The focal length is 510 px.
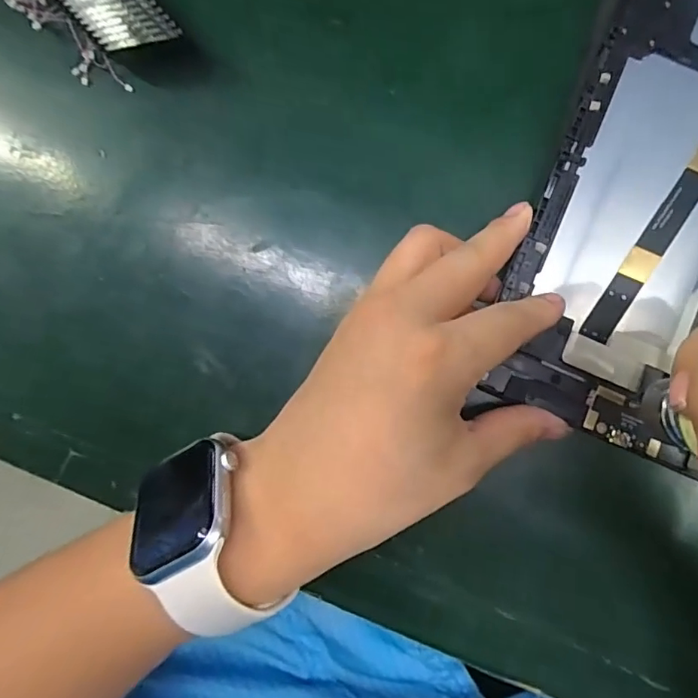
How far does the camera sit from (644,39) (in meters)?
0.22

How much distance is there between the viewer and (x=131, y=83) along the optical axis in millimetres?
259

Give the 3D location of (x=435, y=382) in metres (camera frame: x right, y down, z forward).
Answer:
(0.030, 0.011, 0.173)

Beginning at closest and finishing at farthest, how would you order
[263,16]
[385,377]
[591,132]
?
[385,377] → [591,132] → [263,16]

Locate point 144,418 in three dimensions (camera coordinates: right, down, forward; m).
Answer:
(-0.093, 0.031, 0.256)

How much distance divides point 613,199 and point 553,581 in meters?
0.19

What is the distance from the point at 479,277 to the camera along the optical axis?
0.20 m

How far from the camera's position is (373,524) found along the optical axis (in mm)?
193

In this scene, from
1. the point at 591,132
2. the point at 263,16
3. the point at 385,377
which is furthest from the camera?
the point at 263,16

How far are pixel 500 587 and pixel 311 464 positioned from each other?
0.13 metres

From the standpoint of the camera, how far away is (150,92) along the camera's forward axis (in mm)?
258

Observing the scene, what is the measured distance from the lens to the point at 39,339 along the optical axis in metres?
0.26

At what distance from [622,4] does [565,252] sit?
0.13 m

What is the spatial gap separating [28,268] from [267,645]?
0.24 metres

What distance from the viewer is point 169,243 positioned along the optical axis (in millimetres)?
254

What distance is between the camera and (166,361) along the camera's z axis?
10.06 inches

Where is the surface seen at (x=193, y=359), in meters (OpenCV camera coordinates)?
(-0.072, 0.004, 0.255)

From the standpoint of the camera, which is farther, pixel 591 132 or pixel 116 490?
pixel 116 490

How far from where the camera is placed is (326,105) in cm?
25.2

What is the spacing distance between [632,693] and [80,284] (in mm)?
325

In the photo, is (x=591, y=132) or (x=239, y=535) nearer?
(x=239, y=535)

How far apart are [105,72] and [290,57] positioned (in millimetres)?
91

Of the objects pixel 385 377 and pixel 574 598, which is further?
pixel 574 598
